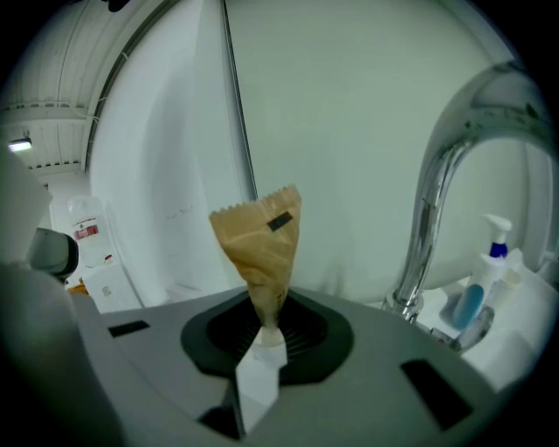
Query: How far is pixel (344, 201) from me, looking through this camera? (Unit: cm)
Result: 29.5 centimetres
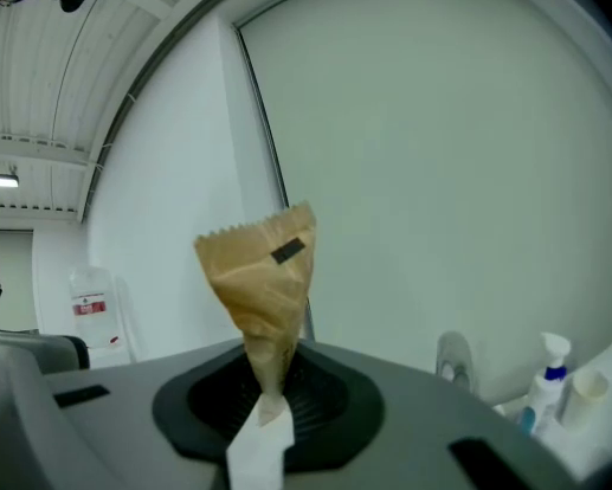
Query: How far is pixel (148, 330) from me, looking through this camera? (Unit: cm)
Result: 53.0 centimetres
